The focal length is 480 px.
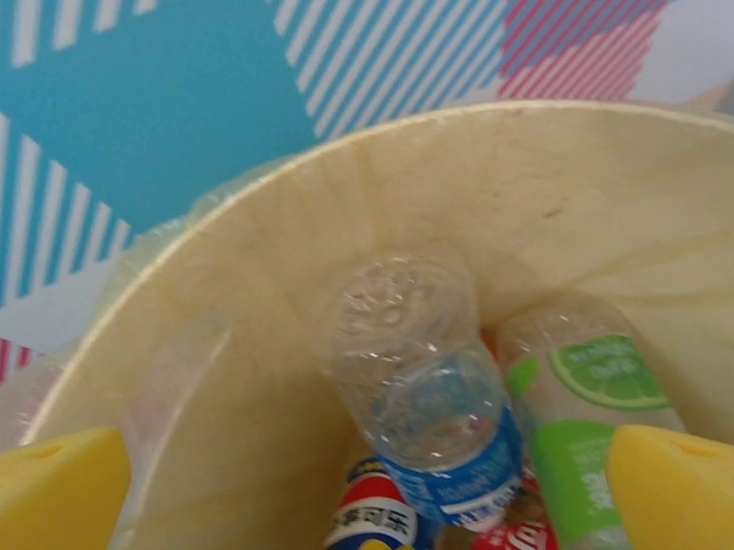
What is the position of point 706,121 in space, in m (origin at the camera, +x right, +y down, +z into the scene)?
(0.095, -0.043, 0.133)

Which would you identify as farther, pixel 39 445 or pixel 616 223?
pixel 616 223

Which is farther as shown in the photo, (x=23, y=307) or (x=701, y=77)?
(x=701, y=77)

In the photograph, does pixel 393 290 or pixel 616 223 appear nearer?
pixel 616 223

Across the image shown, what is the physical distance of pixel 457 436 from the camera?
19.5cm

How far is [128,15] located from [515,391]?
0.211 metres

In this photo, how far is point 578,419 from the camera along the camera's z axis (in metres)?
0.196

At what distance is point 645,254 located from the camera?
0.603 ft

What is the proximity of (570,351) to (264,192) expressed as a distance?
0.158m

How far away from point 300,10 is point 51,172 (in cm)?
10.2

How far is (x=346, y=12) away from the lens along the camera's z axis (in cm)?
15.9

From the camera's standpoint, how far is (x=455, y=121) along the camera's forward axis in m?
0.153

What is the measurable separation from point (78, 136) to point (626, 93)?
27.0 cm

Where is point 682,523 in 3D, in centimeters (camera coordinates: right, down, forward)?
(4.9, 3.8, 7.4)

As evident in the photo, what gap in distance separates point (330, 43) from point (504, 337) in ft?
0.544

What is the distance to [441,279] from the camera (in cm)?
21.5

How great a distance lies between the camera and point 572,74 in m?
0.234

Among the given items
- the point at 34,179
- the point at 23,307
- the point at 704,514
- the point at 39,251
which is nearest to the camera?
the point at 704,514

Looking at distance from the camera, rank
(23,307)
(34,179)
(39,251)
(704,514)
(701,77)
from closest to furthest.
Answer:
(704,514)
(34,179)
(39,251)
(23,307)
(701,77)

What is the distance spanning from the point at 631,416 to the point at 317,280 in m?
0.138

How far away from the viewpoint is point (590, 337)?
0.223 m

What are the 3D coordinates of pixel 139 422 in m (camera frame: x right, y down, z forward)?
(-0.075, 0.049, 0.156)

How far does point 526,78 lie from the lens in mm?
222
